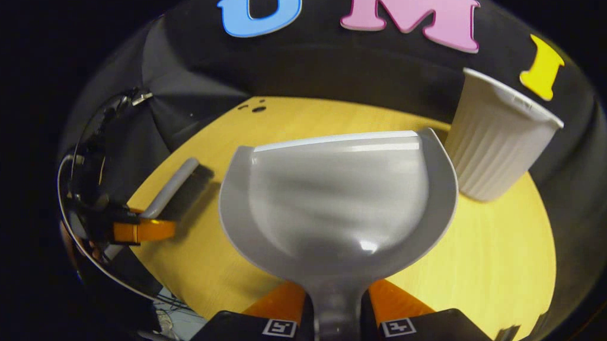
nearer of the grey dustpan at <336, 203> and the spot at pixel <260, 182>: The grey dustpan at <336, 203>.
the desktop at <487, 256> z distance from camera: 0.162 m.
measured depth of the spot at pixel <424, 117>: 0.529 m.
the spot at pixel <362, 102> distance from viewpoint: 0.604 m.
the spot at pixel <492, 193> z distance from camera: 0.220 m.
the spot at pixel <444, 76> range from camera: 0.372 m.
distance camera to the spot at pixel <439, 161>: 0.133 m.
